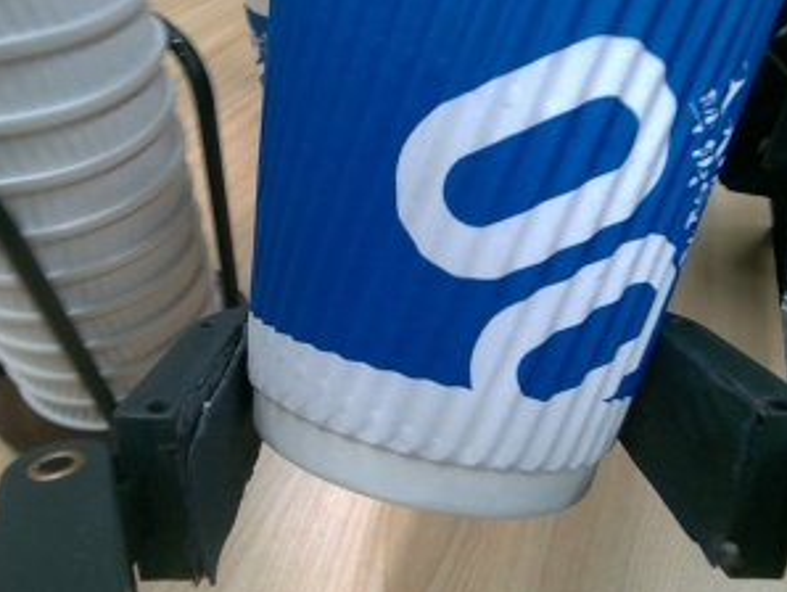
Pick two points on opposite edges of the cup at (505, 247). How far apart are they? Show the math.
Actual span ≈ 5.2 cm
Endpoints: (258, 231), (682, 259)
Span in pixels = √((682 - 258)² + (259 - 231)²) = 425 px
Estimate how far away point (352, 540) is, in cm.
19.8
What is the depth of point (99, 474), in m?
0.06
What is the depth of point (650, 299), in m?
0.07
